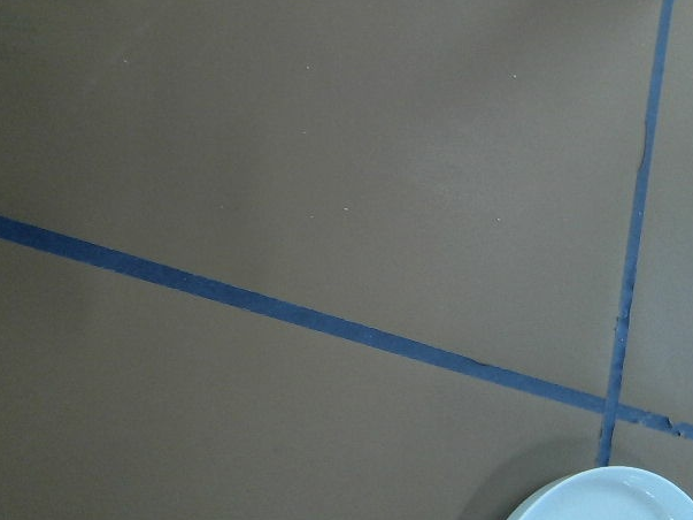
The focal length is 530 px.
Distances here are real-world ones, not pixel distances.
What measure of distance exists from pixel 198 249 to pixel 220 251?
11 millimetres

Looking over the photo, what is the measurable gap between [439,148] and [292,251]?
108mm

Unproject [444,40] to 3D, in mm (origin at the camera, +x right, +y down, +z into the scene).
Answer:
(59, -131, 323)

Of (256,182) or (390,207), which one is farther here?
(390,207)

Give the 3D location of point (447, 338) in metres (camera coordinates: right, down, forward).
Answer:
(0.057, 0.044, 0.300)

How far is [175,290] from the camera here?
256 mm

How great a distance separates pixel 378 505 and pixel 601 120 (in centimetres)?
27.8

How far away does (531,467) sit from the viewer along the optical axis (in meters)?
0.31

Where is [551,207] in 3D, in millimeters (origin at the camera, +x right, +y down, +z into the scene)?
(127, -32, 333)

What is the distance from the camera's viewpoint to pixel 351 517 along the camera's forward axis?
27.1 cm

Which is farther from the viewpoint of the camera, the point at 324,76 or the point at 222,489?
the point at 324,76

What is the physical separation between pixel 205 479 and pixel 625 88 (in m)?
0.36

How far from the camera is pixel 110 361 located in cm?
24.3

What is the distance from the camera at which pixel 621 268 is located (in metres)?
0.35

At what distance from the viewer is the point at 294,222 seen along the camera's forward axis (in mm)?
279

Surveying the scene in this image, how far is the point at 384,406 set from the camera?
0.929 feet

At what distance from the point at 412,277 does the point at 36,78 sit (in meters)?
0.21

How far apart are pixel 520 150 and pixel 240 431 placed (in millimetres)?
230

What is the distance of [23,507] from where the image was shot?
22.6 cm

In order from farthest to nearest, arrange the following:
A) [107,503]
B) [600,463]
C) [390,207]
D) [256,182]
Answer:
[600,463] → [390,207] → [256,182] → [107,503]

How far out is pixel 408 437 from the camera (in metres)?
0.29

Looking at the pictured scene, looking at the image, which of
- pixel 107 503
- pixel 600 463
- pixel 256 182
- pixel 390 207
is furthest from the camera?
pixel 600 463
